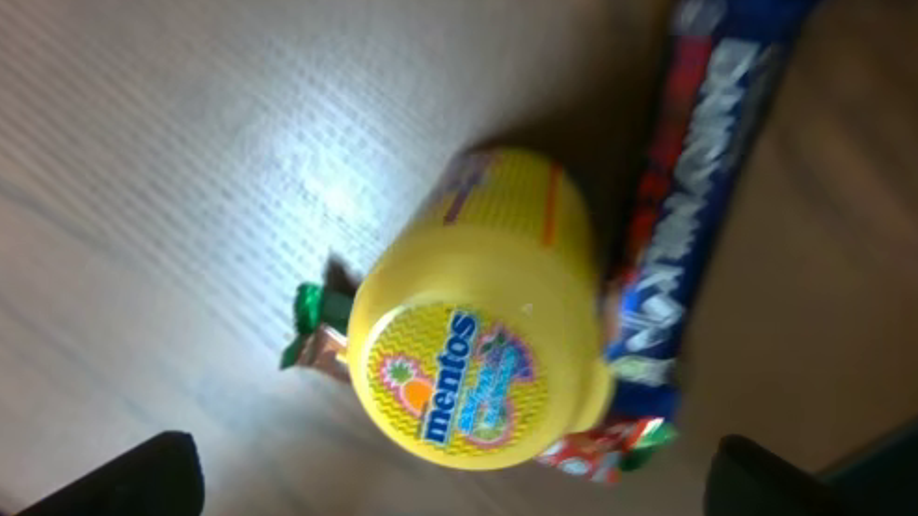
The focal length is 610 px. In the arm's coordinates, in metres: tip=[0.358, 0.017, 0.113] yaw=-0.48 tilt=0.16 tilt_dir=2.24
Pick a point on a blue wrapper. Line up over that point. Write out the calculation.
Blue wrapper: at (738, 15)
Going straight down, the gripper lands at: (464, 362)
Offset right in the picture ≈ 0.061 m
Offset up in the picture ≈ 0.065 m
Picture right, in the arm's axes = (cos(yaw), sin(yaw)) = (cos(-0.48), sin(-0.48)) = (0.887, -0.462)
Picture up, in the arm's axes = (-sin(yaw), cos(yaw)) = (0.462, 0.887)
Move = offset right × picture right + offset up × picture up = 0.061 × (0.887, -0.462) + 0.065 × (0.462, 0.887) = (0.084, 0.029) m
Goal = tip + move = (0.358, 0.017) + (0.084, 0.029) = (0.442, 0.046) m
Length of the move = √(0.084² + 0.029²) = 0.089 m
Already lined up (within 0.02 m)? 0.089 ≥ 0.02, so no
